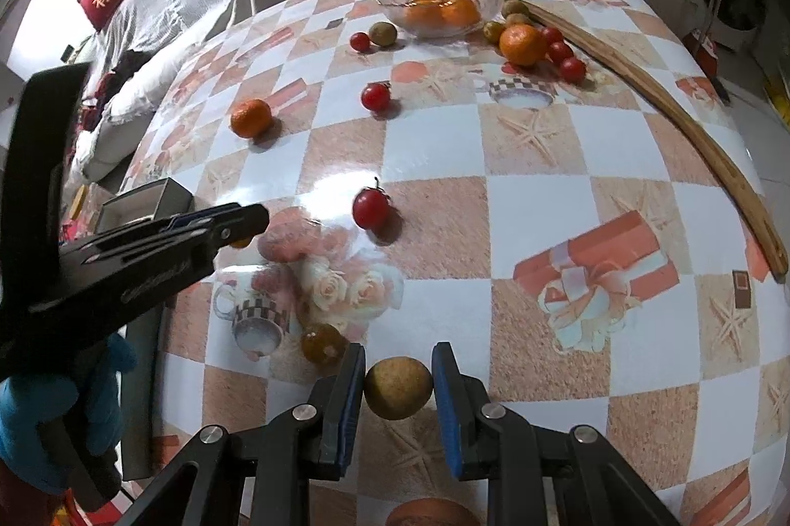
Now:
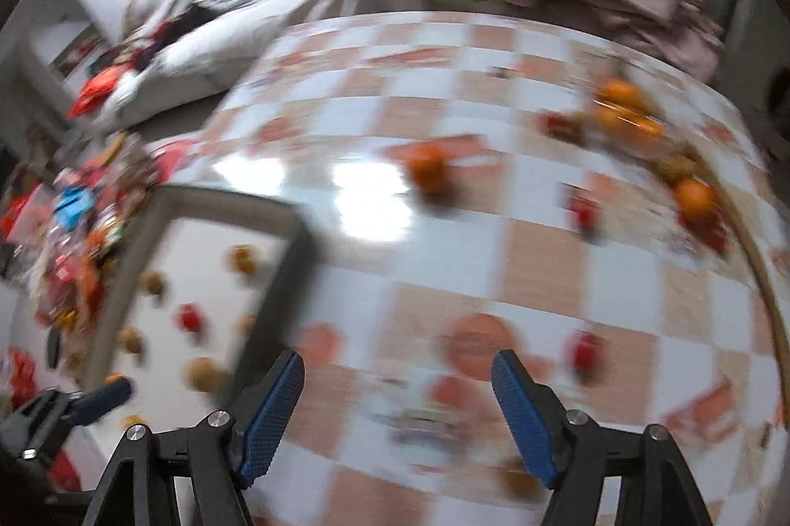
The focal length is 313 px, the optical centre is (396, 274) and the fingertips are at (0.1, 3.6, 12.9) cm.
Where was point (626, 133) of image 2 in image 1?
[433, 18]
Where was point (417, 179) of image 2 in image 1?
[238, 129]
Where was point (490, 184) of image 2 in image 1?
[304, 110]
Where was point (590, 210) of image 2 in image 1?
[380, 93]
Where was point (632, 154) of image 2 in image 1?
[449, 34]
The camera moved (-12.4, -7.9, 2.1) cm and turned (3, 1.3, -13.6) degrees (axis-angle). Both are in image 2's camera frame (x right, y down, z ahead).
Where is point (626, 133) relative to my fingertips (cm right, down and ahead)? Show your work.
In image 1: (433, 18)
Lens distortion: too large to triangulate
Depth ≈ 19.5 cm
Right of the camera ≈ 19.8 cm
Down from the camera ≈ -12.2 cm
From the fingertips = (right, down, depth) - fingertips = (19.8, -12.2, 19.5) - (0.1, 3.6, 12.9) = (19.7, -15.8, 6.6) cm
Is that point where the fingertips would close? no
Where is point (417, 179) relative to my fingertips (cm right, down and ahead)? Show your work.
In image 1: (238, 129)
Lens distortion: too large to triangulate
Depth ≈ 21.3 cm
Right of the camera ≈ 1.4 cm
Down from the camera ≈ -6.7 cm
From the fingertips = (right, down, depth) - fingertips = (1.4, -6.7, 21.3) - (0.1, 3.6, 12.9) = (1.3, -10.3, 8.4) cm
Is that point where the fingertips would close? no
